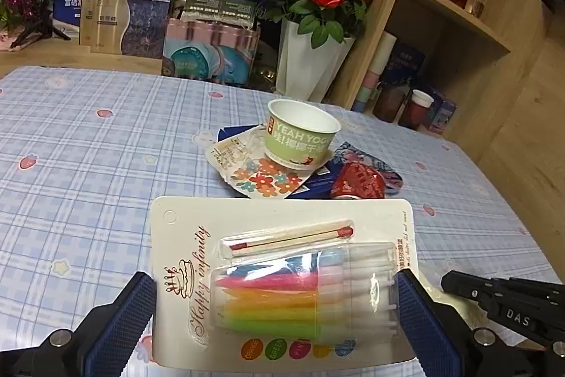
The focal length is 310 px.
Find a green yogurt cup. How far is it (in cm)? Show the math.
Location: (299, 135)
Endpoints: (268, 120), (327, 150)
Apparent span = √((327 - 268)² + (150 - 120)²) = 66 px
Actual span ≈ 7.3 cm
Distance from the camera = focal length × actual span / apparent span = 310 × 7.3 / 66 = 34.3 cm
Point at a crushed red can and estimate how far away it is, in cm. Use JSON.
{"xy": [362, 176], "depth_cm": 40.3}
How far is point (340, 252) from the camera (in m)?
0.118
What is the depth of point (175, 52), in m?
0.603
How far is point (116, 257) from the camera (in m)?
0.270
